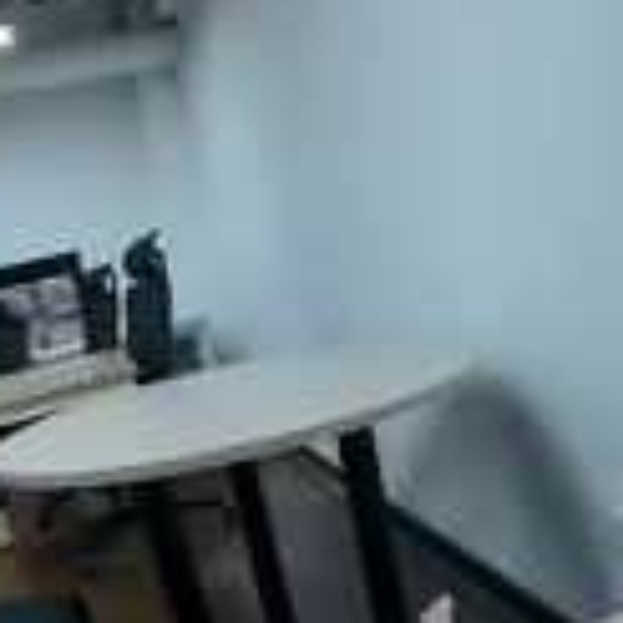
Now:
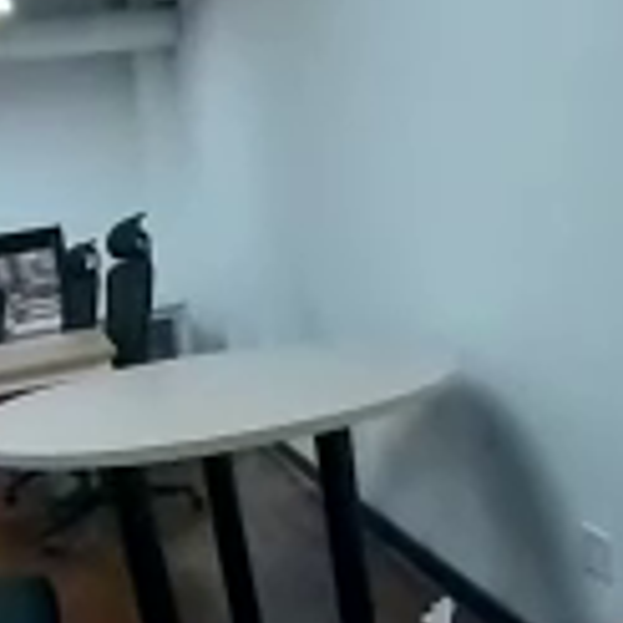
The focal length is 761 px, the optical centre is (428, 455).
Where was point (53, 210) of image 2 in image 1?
[69, 235]
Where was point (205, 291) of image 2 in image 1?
[223, 304]
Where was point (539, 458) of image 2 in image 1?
[564, 446]
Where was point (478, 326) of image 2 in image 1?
[495, 318]
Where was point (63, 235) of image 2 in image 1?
[80, 259]
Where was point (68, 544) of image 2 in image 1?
[102, 563]
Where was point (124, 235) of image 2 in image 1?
[138, 255]
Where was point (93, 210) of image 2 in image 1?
[109, 232]
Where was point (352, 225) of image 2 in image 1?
[362, 228]
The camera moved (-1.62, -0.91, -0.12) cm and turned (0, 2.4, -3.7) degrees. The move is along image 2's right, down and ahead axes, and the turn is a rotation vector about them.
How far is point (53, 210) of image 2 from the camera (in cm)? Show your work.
In image 1: (69, 235)
Lens distortion: too large to triangulate
Depth ~ 477.9 cm
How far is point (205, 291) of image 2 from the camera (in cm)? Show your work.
In image 1: (223, 304)
Lens distortion: too large to triangulate
Depth ~ 455.8 cm
